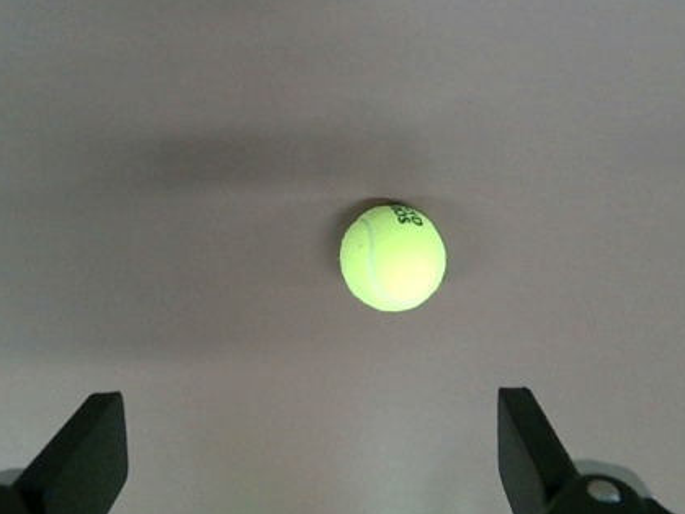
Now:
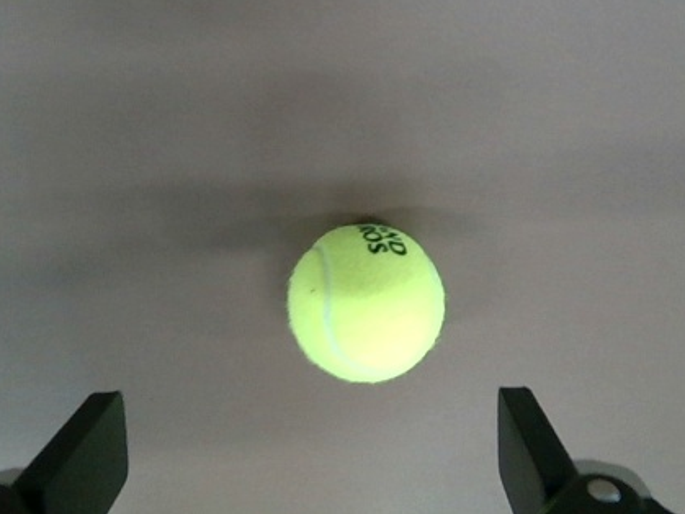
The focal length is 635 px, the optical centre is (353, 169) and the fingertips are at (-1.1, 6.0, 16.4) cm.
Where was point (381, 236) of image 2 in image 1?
[406, 213]
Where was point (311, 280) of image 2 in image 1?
[360, 239]
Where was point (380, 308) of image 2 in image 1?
[405, 258]
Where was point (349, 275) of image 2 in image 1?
[385, 237]
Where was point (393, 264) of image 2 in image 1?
[413, 231]
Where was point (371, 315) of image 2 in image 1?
[399, 262]
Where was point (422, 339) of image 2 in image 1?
[429, 284]
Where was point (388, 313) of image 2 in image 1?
[410, 261]
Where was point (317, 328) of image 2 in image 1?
[361, 271]
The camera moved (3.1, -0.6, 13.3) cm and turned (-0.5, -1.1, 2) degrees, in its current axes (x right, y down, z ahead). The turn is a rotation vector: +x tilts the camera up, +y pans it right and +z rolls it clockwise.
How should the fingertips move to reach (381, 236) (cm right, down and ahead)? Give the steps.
Same point in image 1: (406, 213)
Lens distortion: small
Corrected for the turn = (406, 213) rotated by (0.5, 1.1, -2) degrees = (420, 205)
Parallax in x = 420 − 381 = 39 px
Pixels from centre = 420 − 353 = 67 px
Depth = (focal length × move right − pixels from centre × move ahead) ÷ parallax = (635 × 3.1 − 67 × 13.3) ÷ 39 = (1968.5 − 891.1) ÷ 39 = 1077.4 ÷ 39 = 27.6 cm
Right of the camera = (x − centre x) × depth ÷ focal length = (381 − 353) × 27.6 ÷ 635 = 1.2 cm
Down from the camera = (y − centre y) × depth ÷ focal length = (236 − 169) × 27.6 ÷ 635 = 2.9 cm
From the fingertips = (right, down, depth) − fingertips = (1.2, 2.9, 27.6) − (-1.1, 6.0, 16.4) = (2.3, -3.1, 11.2) cm
Is that point where the fingertips would close? no
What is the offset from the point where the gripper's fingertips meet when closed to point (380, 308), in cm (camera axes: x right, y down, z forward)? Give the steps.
Same point in image 1: (405, 258)
Lens distortion: small
Corrected for the turn = (405, 258) rotated by (0.5, 1.1, -2) degrees = (420, 250)
Parallax in y = 250 − 308 = -58 px
Pixels from centre = 250 − 169 = 81 px
Depth = (focal length × move down − pixels from centre × move ahead) ÷ parallax = (635 × (-0.6) − 81 × 13.3) ÷ (-58) = (-381 − 1077.3) ÷ (-58) = -1458.3 ÷ (-58) = 25.1 cm
Right of the camera = (x − centre x) × depth ÷ focal length = (380 − 353) × 25.1 ÷ 635 = 1.1 cm
Down from the camera = (y − centre y) × depth ÷ focal length = (308 − 169) × 25.1 ÷ 635 = 5.5 cm
From the fingertips = (right, down, depth) − fingertips = (1.1, 5.5, 25.1) − (-1.1, 6.0, 16.4) = (2.2, -0.5, 8.7) cm
Is that point where the fingertips would close? no
